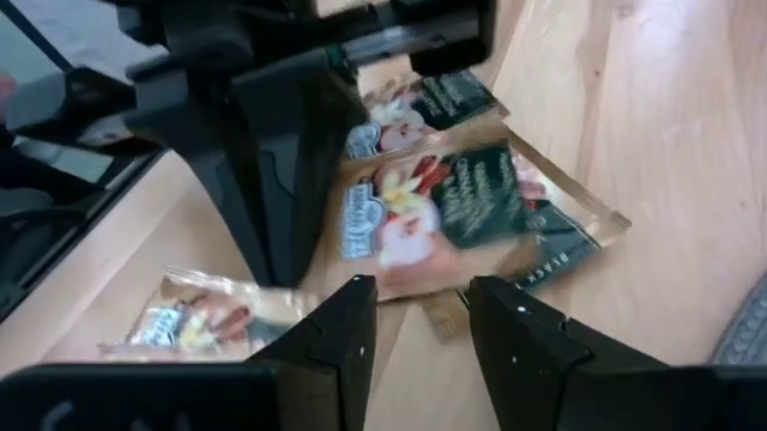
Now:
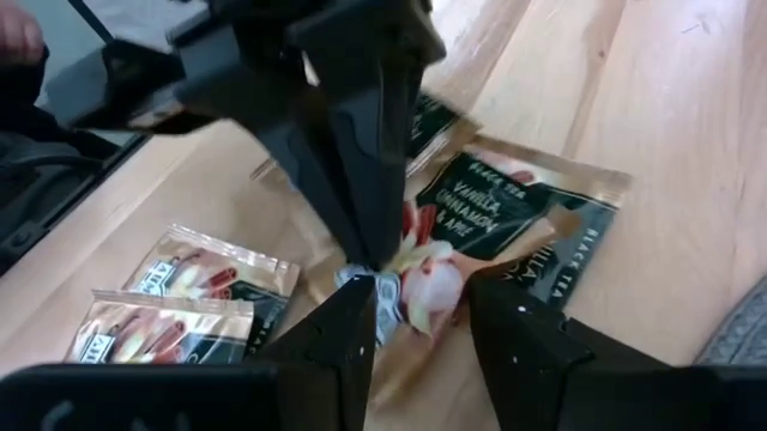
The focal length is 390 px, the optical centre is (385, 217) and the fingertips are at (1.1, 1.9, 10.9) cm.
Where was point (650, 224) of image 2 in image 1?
[671, 241]
